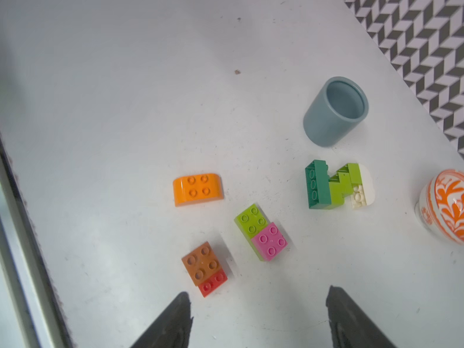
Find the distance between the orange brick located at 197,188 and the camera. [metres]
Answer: Approx. 0.254 metres.
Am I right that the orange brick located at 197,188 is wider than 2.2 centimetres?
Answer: Yes.
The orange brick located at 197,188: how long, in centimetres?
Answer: Approx. 6.2 centimetres.
